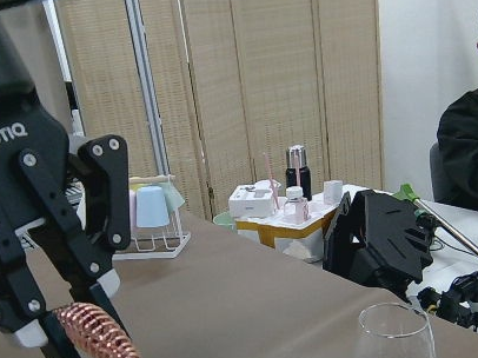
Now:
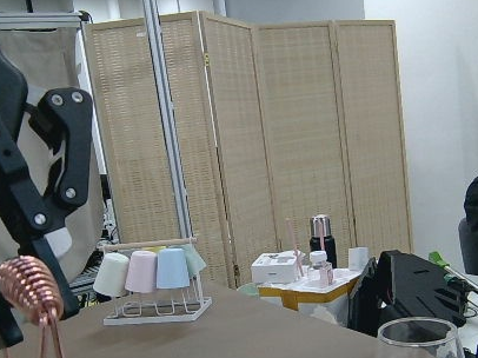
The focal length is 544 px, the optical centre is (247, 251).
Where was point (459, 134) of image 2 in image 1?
[435, 47]
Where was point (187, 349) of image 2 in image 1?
[170, 290]
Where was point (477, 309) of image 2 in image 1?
[442, 243]
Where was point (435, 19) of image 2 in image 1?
out of view
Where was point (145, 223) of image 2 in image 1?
hidden
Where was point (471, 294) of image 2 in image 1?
[438, 230]
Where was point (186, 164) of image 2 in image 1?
[158, 84]
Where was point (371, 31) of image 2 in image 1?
out of view
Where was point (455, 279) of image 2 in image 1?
[424, 215]
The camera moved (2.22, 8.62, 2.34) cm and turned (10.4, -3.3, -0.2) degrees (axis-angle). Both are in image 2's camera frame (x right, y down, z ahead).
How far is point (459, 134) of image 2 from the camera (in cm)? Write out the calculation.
Match in image 1: (435, 47)
Lens distortion: small
Corrected for the turn = (435, 47) rotated by (-10.4, 3.3, 0.2) degrees = (461, 151)
Disparity in y = 151 - 134 = 17 px
Pixels from centre = 151 - 251 = -100 px
Depth = (focal length * move down - pixels from centre * move ahead) / disparity = (544 * 8.62 - (-100) * 2.34) / 17 = (4689.28 - (-234)) / 17 = 4923.28 / 17 = 289.6 cm
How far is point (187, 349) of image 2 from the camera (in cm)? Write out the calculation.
Match in image 1: (170, 290)
Lens distortion: small
Corrected for the turn = (170, 290) rotated by (-10.4, 3.3, 0.2) degrees = (200, 391)
Disparity in y = 391 - 349 = 42 px
Pixels from centre = 391 - 251 = 140 px
Depth = (focal length * move down - pixels from centre * move ahead) / disparity = (544 * 8.62 - 140 * 2.34) / 42 = (4689.28 - 327.6) / 42 = 4361.68 / 42 = 103.8 cm
